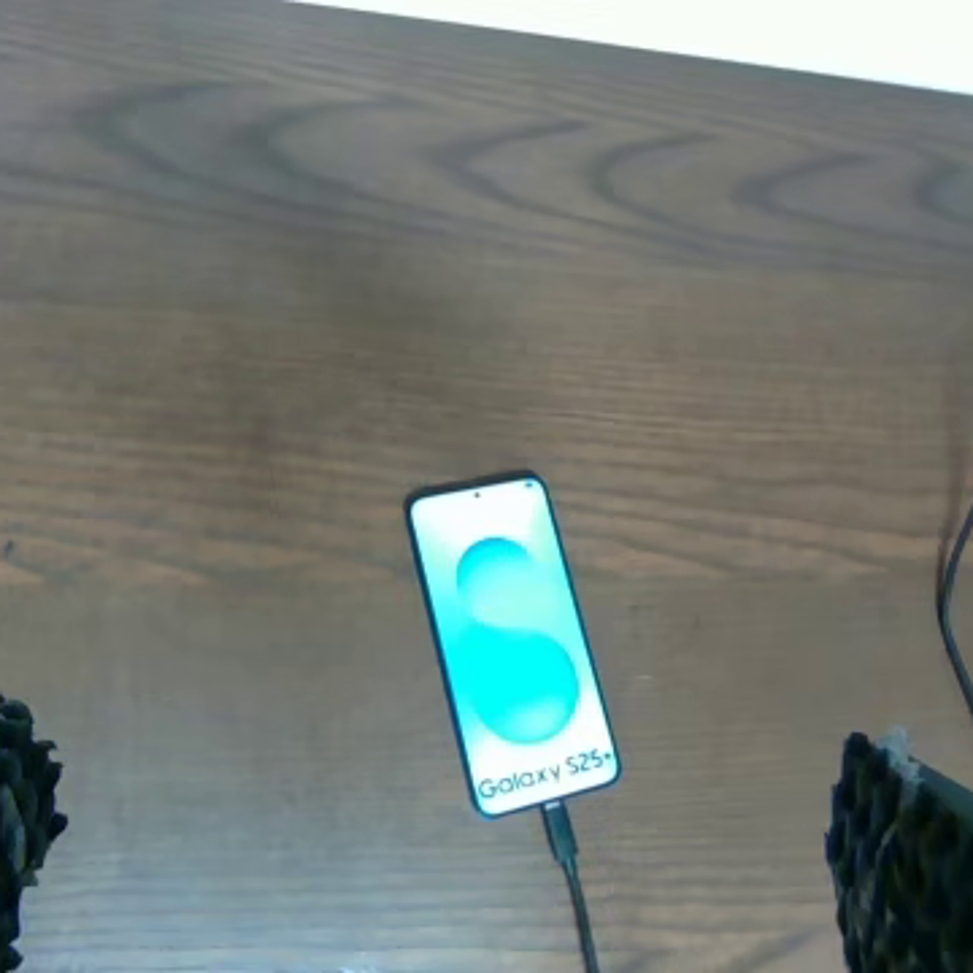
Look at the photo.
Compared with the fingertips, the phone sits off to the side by four centimetres right.
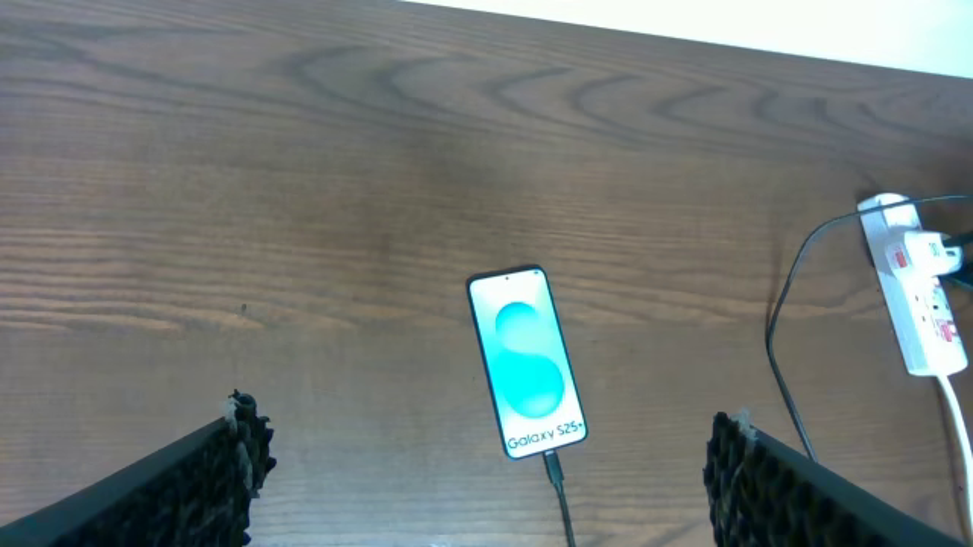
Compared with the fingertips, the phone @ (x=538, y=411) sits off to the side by four centimetres right.
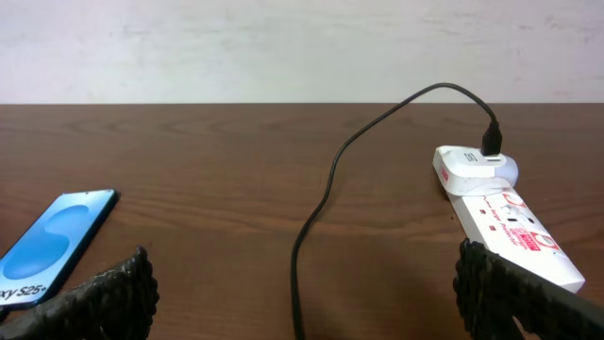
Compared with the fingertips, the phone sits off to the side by twenty-five centimetres left.
